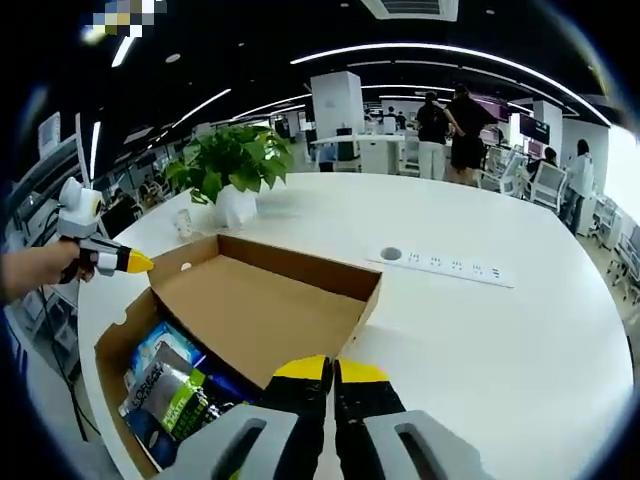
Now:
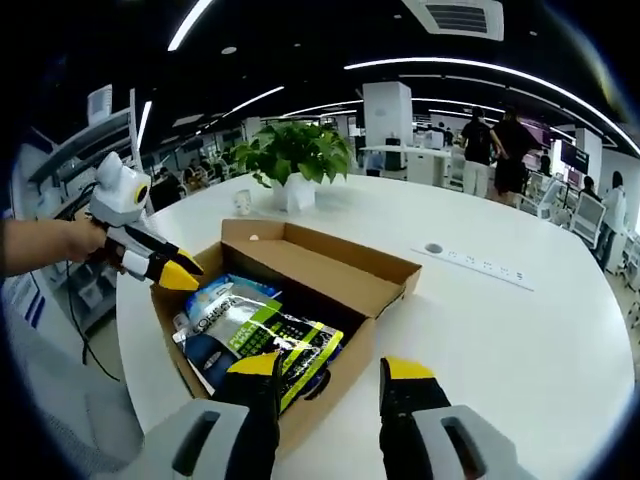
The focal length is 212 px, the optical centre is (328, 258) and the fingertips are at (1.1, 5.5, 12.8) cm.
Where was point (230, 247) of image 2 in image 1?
[157, 295]
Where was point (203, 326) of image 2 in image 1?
[140, 398]
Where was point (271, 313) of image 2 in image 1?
[202, 378]
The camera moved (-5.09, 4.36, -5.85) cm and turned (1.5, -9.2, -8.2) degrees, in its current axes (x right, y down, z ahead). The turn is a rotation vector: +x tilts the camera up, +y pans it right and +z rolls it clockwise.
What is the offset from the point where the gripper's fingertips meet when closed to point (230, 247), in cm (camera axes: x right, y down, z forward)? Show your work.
Same point in image 1: (157, 295)
Lens distortion: too large to triangulate
Estimated depth ≈ 31.3 cm
Right of the camera ≈ -15.7 cm
Down from the camera ≈ -1.7 cm
From the fingertips = (right, down, depth) - fingertips = (-15.7, -1.7, 31.3) - (1.1, 5.5, 12.8) = (-16.8, -7.2, 18.5) cm
Would the fingertips close on that exact spot? no
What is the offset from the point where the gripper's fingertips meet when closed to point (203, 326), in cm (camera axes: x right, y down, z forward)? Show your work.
Same point in image 1: (140, 398)
Lens distortion: too large to triangulate
Estimated depth ≈ 19.9 cm
Right of the camera ≈ -14.1 cm
Down from the camera ≈ 7.7 cm
From the fingertips = (right, down, depth) - fingertips = (-14.1, 7.7, 19.9) - (1.1, 5.5, 12.8) = (-15.2, 2.2, 7.1) cm
Would the fingertips close on that exact spot? no
